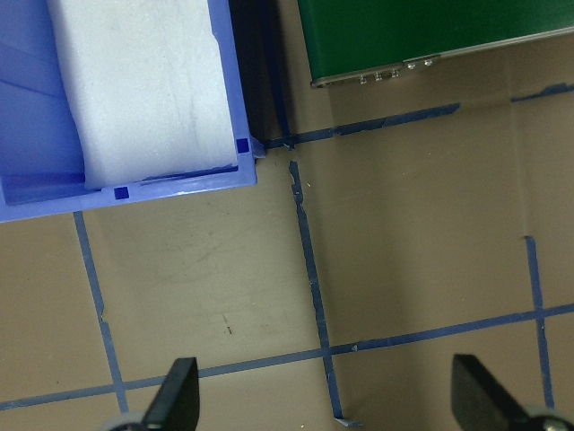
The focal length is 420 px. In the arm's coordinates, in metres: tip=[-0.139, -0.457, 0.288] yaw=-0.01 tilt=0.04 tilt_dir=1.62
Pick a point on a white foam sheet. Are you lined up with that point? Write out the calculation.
White foam sheet: at (142, 72)
Spot straight below the gripper: (303, 250)
Offset right in the image ≈ -0.155 m
Offset up in the image ≈ 0.182 m
Image right, in the arm's axes = (cos(yaw), sin(yaw)) = (cos(-0.01), sin(-0.01)) = (1.000, -0.010)
Image up, in the arm's axes = (-sin(yaw), cos(yaw)) = (0.010, 1.000)
Move = offset right · image right + offset up · image up = -0.155 · (1.000, -0.010) + 0.182 · (0.010, 1.000) = (-0.153, 0.184) m
Target = tip + move = (-0.139, -0.457) + (-0.153, 0.184) = (-0.292, -0.273) m
Length of the move = √((-0.153)² + 0.184²) = 0.239 m
Lined up (within 0.02 m)? 0.239 ≥ 0.02, so no
